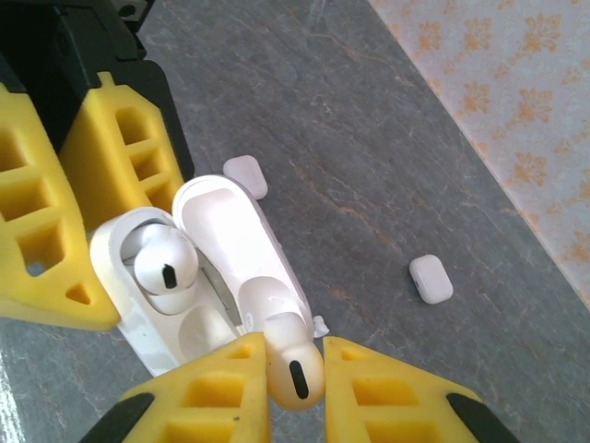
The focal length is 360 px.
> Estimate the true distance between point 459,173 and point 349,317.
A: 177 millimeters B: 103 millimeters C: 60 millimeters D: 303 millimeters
D
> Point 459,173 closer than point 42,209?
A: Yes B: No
B
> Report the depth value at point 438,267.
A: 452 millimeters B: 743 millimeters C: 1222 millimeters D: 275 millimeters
A
